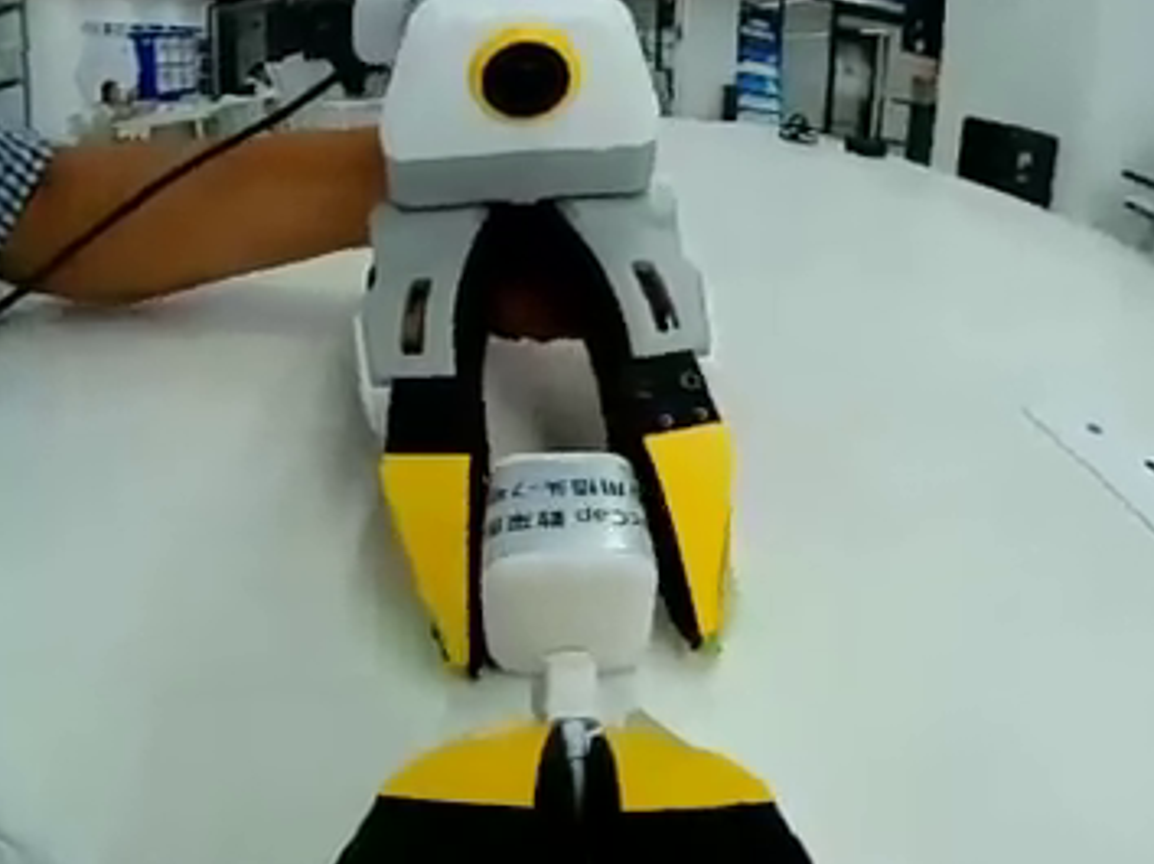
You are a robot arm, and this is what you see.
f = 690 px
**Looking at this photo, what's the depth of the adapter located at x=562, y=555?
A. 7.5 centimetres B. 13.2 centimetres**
B

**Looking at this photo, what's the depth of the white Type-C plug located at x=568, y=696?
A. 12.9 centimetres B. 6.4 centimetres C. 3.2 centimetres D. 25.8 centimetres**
A

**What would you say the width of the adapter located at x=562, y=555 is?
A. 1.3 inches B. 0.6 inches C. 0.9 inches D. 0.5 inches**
A

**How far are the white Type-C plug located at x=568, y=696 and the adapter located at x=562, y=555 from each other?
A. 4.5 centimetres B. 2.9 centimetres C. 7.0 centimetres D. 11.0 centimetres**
B

